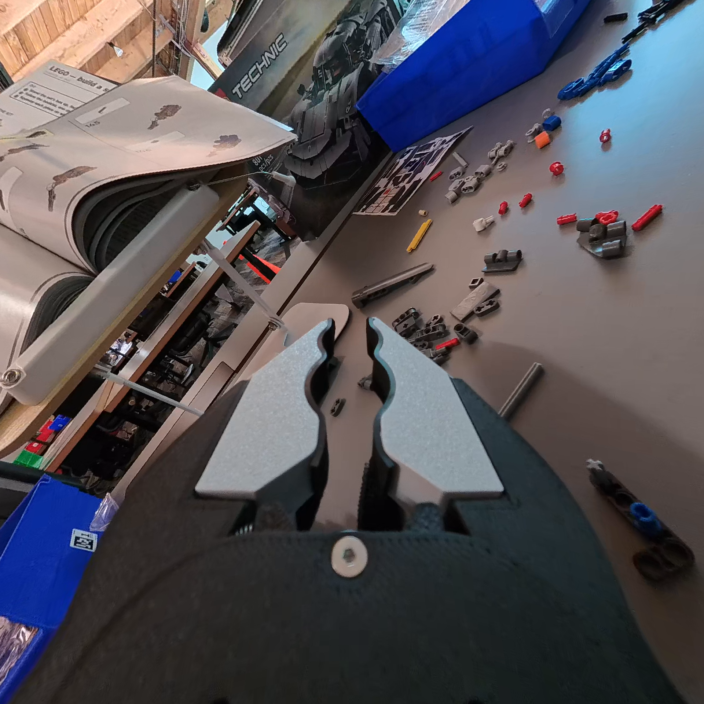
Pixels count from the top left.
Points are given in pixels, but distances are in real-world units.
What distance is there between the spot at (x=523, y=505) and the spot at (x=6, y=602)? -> 42.2 centimeters
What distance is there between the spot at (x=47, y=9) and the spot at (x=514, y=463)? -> 630.1 centimeters
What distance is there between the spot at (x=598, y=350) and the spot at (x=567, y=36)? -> 45.1 centimeters
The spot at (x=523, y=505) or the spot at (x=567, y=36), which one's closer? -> The spot at (x=523, y=505)
